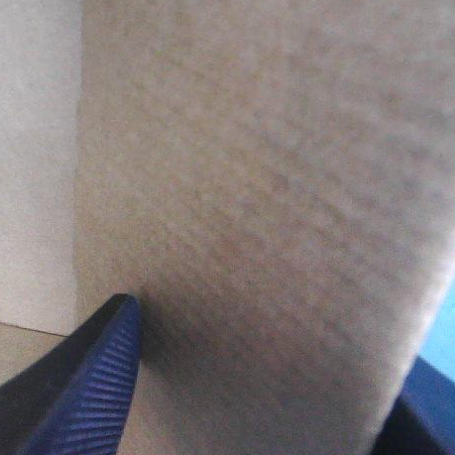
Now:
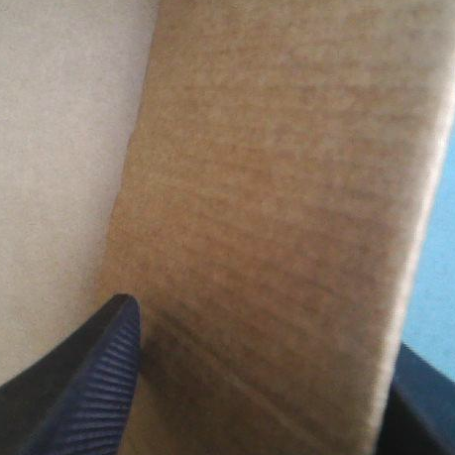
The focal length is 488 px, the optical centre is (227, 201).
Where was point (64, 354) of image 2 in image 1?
on the gripper
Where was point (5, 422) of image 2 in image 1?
on the gripper
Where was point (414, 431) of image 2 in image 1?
on the gripper
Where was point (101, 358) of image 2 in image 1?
on the gripper
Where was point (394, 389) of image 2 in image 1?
on the gripper
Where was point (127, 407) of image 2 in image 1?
on the gripper
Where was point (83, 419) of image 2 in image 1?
on the gripper
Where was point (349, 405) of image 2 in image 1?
on the gripper
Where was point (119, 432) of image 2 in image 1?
on the gripper
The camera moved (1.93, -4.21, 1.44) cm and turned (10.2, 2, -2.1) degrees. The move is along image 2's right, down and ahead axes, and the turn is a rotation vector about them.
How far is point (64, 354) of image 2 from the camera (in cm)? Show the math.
Match in image 1: it moves with the camera, so can't triangulate
Depth by eye ≈ 8.9 cm
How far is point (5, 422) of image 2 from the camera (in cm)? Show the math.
Match in image 1: it moves with the camera, so can't triangulate
Depth by eye ≈ 6.7 cm
